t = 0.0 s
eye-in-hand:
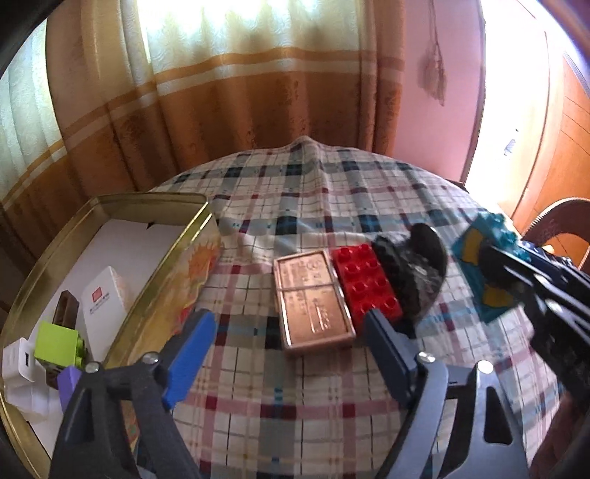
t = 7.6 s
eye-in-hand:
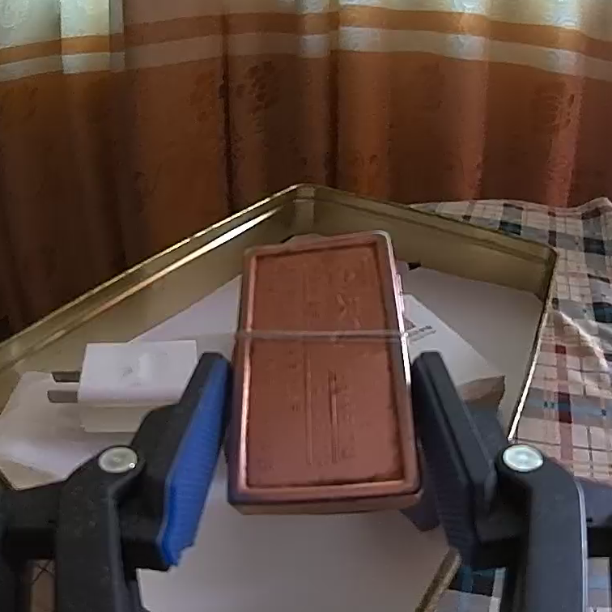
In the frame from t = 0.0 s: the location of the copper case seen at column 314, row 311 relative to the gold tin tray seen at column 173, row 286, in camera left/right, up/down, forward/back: 8.9 cm right, 1.4 cm down and 0.5 cm forward
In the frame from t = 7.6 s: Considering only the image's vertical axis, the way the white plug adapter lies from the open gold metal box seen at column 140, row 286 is down.
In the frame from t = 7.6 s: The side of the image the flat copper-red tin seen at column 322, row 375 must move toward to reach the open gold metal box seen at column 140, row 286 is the left.
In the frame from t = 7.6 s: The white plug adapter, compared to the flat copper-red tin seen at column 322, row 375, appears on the left side in the image.
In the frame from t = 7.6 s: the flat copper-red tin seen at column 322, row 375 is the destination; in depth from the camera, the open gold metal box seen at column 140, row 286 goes closer
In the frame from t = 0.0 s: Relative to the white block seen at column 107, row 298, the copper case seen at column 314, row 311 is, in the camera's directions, 14.5 cm right, 0.3 cm down and 1.3 cm forward.
